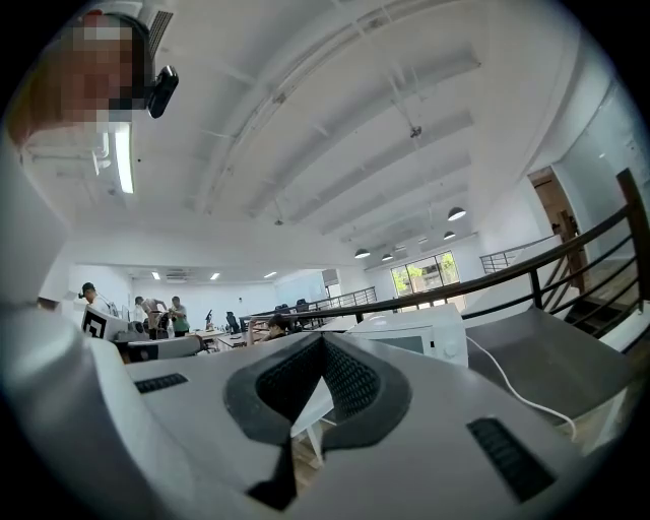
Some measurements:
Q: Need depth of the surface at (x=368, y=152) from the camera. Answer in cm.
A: 288.8 cm
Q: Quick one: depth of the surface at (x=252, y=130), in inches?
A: 66.8 in
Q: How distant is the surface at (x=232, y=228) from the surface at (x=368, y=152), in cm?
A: 383.1 cm
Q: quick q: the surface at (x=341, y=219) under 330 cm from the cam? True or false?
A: False
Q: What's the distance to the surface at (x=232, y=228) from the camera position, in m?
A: 3.727 m
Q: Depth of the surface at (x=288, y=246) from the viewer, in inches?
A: 189.2 in
